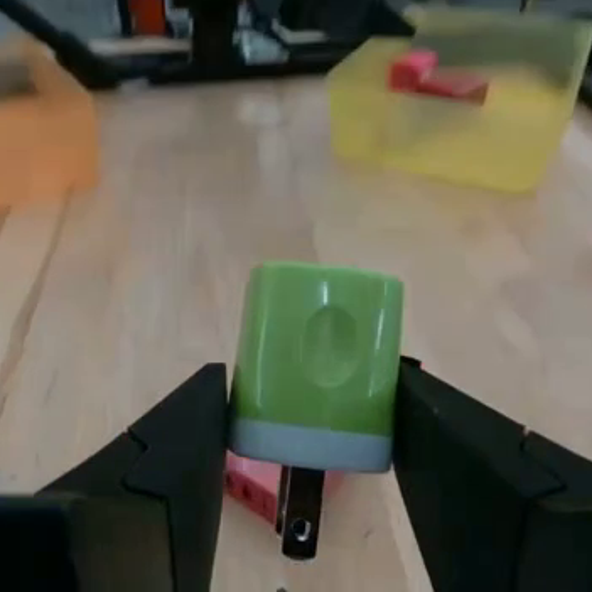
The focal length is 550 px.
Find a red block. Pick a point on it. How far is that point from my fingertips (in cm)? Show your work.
Where the fingertips would meet: pixel (305, 383), depth ≈ 10.9 cm
Red block: pixel (412, 68), depth ≈ 53.4 cm
Forward = object depth − fingertip depth = 53.4 − 10.9 = 42.5 cm
Right of the fingertips ≈ 14.7 cm
Down from the fingertips ≈ -23.7 cm
Total distance = √(forward² + right² + down²) = √(42.5² + 14.7² + (-23.7)²) = 50.8 cm
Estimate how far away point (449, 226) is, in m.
0.39
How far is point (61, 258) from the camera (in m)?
0.38
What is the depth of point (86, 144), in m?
0.44
